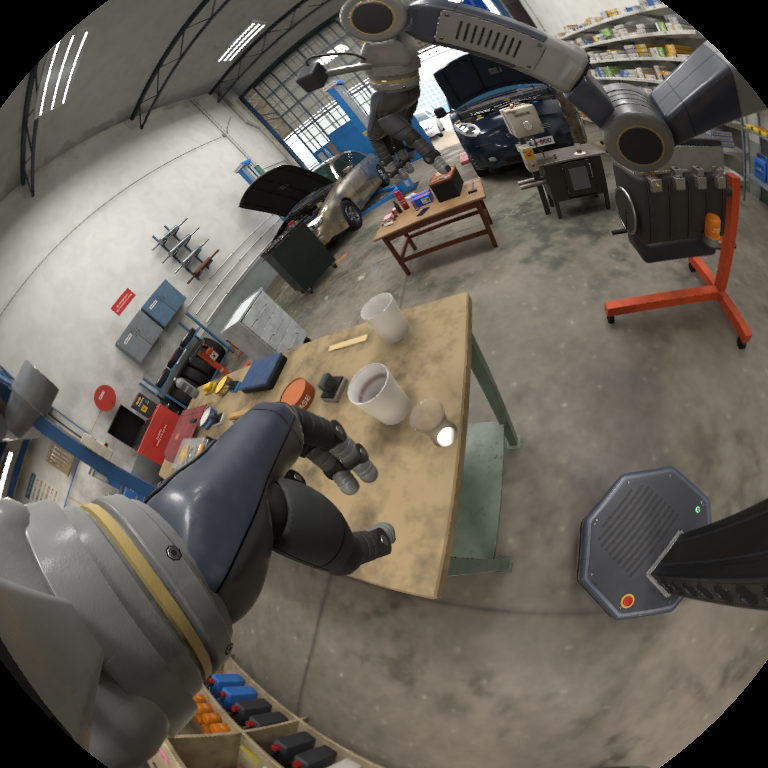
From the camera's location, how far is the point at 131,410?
3296 mm

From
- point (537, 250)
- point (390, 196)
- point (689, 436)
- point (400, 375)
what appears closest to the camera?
point (400, 375)

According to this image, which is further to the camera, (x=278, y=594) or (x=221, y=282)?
(x=221, y=282)

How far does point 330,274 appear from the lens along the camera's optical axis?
12.817 ft

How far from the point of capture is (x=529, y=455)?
1.145 m

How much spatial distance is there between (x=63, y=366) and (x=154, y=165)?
4.519 metres

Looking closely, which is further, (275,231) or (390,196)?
(275,231)

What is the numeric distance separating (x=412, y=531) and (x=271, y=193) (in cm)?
568.8

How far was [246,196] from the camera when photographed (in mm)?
3854

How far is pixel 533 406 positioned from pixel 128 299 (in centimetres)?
570.5

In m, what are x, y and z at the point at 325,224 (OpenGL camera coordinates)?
(-0.932, 2.542, -3.990)

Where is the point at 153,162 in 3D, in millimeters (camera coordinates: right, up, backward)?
(-4939, 4746, -3299)

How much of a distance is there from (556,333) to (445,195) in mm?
1507

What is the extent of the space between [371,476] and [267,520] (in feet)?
0.385

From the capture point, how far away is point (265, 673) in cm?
102.8

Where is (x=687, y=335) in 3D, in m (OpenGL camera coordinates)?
(1.590, 0.254, -0.863)

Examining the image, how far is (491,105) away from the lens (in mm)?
2358

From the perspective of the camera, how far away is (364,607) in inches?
43.64

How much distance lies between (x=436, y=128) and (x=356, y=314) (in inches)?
416.17

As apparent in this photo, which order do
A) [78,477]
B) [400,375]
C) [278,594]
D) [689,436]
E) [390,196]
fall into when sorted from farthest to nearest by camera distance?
[390,196], [78,477], [278,594], [689,436], [400,375]

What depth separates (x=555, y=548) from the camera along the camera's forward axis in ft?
2.803

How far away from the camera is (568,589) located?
724mm

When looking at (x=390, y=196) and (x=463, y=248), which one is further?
(x=390, y=196)
